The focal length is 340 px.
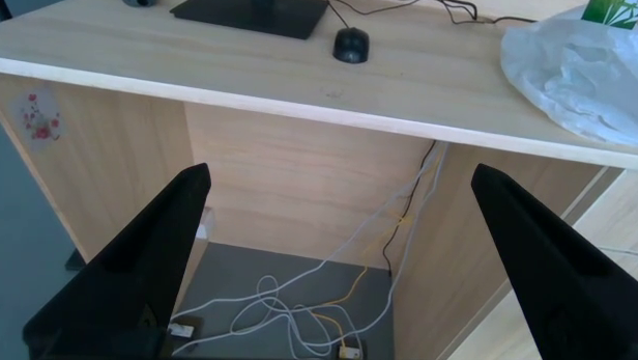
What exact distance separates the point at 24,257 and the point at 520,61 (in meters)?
1.536

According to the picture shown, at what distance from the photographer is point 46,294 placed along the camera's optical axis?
1.113 metres

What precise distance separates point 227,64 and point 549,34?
0.398m

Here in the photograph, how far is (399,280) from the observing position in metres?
1.124

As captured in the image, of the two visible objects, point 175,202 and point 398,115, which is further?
point 398,115

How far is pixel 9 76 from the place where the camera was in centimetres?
43.2

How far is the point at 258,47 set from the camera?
465mm

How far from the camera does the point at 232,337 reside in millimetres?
1055

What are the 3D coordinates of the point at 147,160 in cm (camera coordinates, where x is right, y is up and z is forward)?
(-38.7, 4.4, 77.1)

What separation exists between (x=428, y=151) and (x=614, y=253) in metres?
0.497

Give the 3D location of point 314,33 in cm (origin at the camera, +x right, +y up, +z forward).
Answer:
(-0.7, 22.3, 52.5)

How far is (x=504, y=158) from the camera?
60.6 cm

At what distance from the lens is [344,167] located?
0.977m

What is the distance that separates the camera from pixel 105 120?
613mm

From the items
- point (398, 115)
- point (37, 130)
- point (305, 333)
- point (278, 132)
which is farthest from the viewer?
point (305, 333)

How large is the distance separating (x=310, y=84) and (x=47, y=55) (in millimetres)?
296

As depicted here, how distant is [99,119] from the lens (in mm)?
601

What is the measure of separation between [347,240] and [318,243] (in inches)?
4.14

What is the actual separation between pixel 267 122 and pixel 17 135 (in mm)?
530

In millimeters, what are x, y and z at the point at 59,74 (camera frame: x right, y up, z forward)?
(-280, 114, 369)

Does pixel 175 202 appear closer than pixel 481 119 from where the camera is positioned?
Yes

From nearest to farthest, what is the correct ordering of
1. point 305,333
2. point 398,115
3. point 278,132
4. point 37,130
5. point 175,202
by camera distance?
point 175,202, point 398,115, point 37,130, point 278,132, point 305,333

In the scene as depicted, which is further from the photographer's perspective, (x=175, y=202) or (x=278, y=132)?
(x=278, y=132)
